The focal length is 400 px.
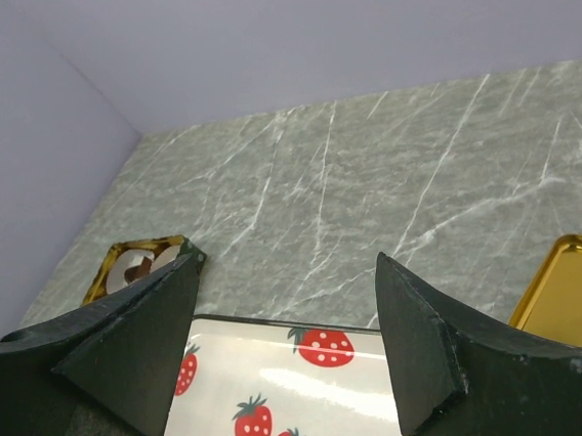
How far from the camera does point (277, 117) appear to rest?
29.55 inches

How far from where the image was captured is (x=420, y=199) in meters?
0.490

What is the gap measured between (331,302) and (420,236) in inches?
5.01

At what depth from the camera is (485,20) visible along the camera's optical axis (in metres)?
0.505

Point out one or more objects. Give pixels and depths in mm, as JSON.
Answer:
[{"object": "gold lid", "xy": [577, 288], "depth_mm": 348}]

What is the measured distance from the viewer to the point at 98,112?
0.923 metres

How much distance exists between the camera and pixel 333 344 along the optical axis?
0.427 meters

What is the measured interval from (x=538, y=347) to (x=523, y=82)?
0.561 meters

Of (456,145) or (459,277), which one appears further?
(456,145)

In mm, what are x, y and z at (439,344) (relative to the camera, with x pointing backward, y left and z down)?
(-79, -29, 25)

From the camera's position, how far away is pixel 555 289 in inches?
14.00

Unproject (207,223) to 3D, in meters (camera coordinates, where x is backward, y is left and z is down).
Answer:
(-0.664, 0.137, 0.009)

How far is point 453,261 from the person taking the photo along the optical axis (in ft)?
1.388

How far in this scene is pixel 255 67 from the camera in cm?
70.1

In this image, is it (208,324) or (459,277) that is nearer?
(459,277)

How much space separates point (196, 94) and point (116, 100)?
24.2cm

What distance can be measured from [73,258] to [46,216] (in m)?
0.107

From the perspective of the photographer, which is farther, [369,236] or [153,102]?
[153,102]
